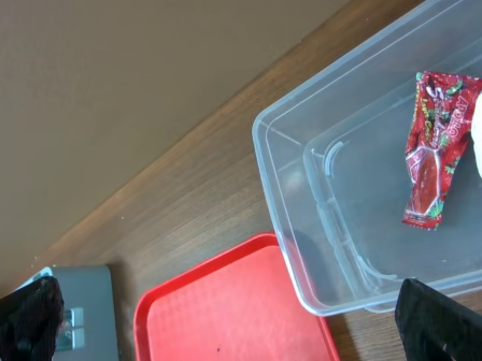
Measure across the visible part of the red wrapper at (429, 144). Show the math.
Physical size ≈ 13.4 cm
Opposite edges: (404, 221), (454, 74)
Size in pixels = √((454 - 404)² + (221 - 74)²) = 155 px
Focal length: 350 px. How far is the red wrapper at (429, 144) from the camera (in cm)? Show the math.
Distance = focal length × physical size / size in pixels = 350 × 13.4 / 155 = 30.3 cm
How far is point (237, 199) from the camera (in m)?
0.460
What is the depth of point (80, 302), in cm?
54.8
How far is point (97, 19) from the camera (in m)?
0.354
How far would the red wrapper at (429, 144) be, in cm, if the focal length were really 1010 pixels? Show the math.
Distance = focal length × physical size / size in pixels = 1010 × 13.4 / 155 = 87.3 cm
